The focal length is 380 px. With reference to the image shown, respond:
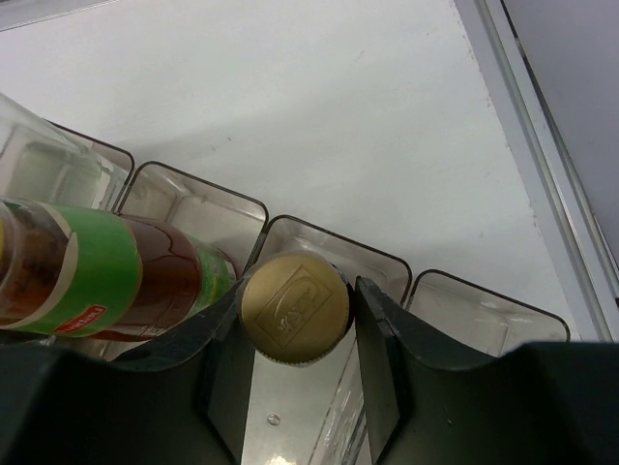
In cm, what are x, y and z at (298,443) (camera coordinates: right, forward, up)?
(-0.5, 23.2, -13.0)

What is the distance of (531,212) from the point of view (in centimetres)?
25.0

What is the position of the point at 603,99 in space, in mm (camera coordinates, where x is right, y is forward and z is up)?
(201, 255, 89)

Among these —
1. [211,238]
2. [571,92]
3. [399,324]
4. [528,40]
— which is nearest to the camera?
[399,324]

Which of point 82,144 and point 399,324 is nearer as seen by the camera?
point 399,324

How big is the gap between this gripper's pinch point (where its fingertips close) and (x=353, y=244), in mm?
51

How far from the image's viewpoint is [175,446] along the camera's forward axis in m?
0.06

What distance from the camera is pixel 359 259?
0.732 ft

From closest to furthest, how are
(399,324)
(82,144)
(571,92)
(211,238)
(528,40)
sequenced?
(399,324), (82,144), (211,238), (571,92), (528,40)

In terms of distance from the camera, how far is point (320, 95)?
0.885 ft

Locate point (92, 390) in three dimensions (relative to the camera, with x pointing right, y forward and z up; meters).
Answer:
(-0.023, 0.040, -0.017)

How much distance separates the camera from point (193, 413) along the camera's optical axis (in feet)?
0.21

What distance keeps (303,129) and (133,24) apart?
156 mm

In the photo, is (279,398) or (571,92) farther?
(571,92)

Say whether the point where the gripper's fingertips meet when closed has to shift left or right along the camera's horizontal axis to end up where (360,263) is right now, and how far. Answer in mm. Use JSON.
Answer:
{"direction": "right", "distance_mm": 33}

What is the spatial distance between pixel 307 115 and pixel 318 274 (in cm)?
19.4

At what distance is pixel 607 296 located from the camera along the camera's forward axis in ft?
0.85

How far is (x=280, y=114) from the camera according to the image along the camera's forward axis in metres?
0.27

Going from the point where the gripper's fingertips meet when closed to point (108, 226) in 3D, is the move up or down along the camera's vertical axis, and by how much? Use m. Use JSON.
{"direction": "up", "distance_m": 0.022}

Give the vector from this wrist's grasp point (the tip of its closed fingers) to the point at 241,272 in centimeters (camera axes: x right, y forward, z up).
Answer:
(-4.2, 9.9, -0.6)

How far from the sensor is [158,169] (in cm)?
20.6

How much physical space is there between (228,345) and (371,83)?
0.23 metres

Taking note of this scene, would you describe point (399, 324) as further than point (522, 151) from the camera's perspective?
No

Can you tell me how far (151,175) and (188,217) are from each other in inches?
1.95

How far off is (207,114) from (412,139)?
145mm

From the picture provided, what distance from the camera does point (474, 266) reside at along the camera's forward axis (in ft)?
0.80

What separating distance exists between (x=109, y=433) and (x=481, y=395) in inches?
1.63
